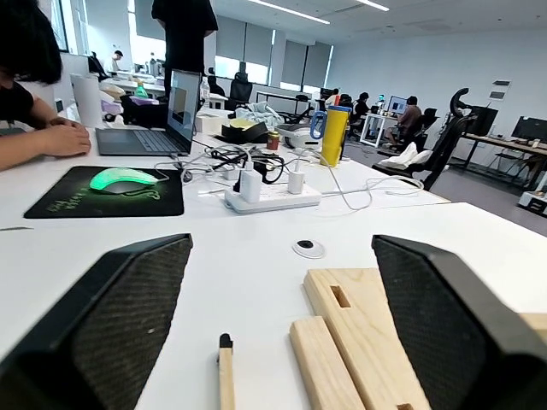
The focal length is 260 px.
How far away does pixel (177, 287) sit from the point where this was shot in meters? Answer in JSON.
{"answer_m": 0.088}
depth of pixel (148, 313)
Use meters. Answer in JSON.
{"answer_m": 0.071}
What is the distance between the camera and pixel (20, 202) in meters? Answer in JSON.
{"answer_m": 0.449}
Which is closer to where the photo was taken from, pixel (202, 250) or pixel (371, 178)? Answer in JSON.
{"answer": "pixel (202, 250)"}
